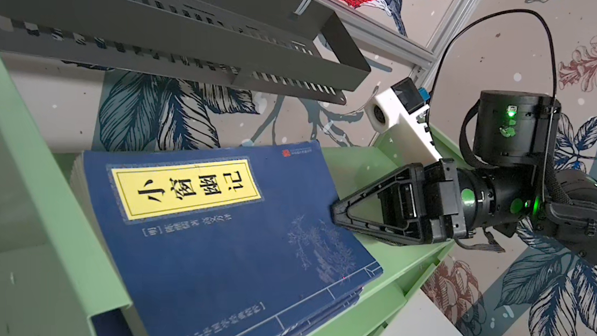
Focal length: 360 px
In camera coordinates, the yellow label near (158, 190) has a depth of twenty-three centimetres.
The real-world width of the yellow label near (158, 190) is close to three centimetres.
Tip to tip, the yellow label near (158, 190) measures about nine centimetres.
